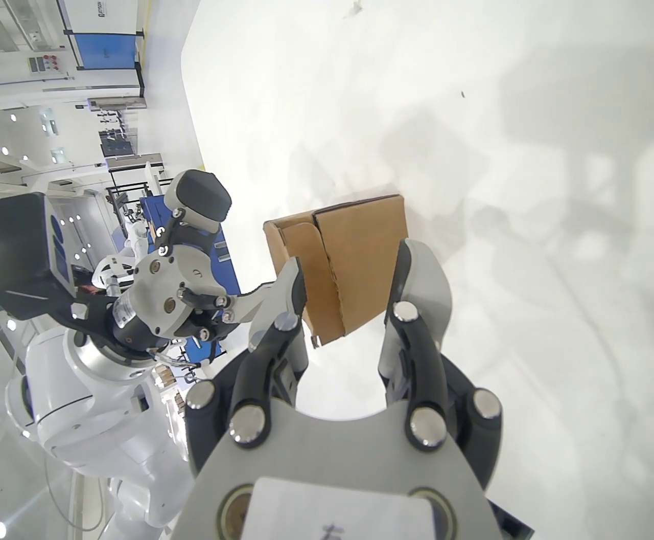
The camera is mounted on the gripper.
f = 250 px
Compute the depth of the surface at column 367, row 142 in camera coordinates.
Options: 7.7 inches | 14.5 inches | 27.1 inches | 4.1 inches
Answer:
7.7 inches
Of the surface at column 142, row 30 and the surface at column 270, row 357, which has the smaller depth?
Options: the surface at column 142, row 30 | the surface at column 270, row 357
Answer:
the surface at column 270, row 357
i need the depth for the surface at column 435, row 115
Options: 1.5 inches | 11.9 inches | 3.0 inches | 6.0 inches
Answer:
6.0 inches
depth of the surface at column 368, row 165
Options: 8.0 inches | 18.5 inches | 12.2 inches | 5.2 inches
Answer:
8.0 inches
